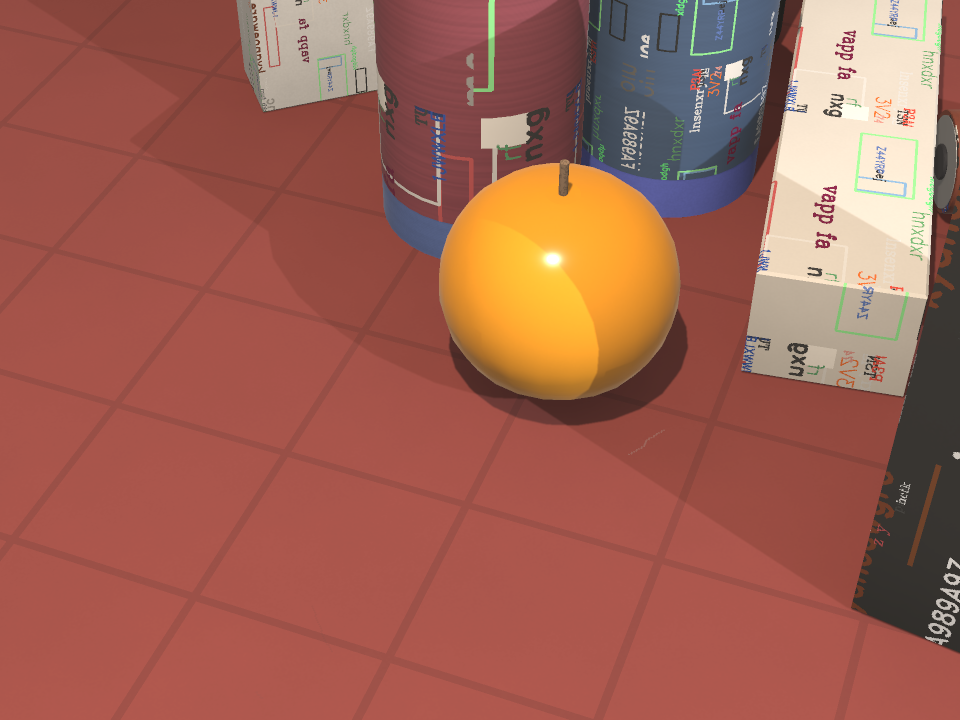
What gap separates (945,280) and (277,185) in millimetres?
262

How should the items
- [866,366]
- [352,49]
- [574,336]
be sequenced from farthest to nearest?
[352,49] → [866,366] → [574,336]

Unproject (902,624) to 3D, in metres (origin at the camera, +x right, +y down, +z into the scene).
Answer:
(0.104, 0.065, 0.396)

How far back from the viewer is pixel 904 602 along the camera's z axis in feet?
1.283

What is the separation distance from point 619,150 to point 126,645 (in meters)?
0.219

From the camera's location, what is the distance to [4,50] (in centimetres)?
58.8

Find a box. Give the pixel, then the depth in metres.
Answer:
(851, 199), 0.462 metres

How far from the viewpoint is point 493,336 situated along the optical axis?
424mm

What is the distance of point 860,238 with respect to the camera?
0.449 metres

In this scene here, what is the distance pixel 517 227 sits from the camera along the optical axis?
1.378ft

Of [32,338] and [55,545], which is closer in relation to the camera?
[55,545]

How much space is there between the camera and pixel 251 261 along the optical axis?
50.1cm

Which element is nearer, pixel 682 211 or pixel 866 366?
pixel 866 366

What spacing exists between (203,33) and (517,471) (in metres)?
0.248

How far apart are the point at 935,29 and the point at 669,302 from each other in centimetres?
16.7

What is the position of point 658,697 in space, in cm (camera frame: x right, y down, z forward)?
(4.3, 8.0, 38.4)

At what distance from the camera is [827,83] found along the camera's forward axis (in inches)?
19.89

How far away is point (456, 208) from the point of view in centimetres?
48.6
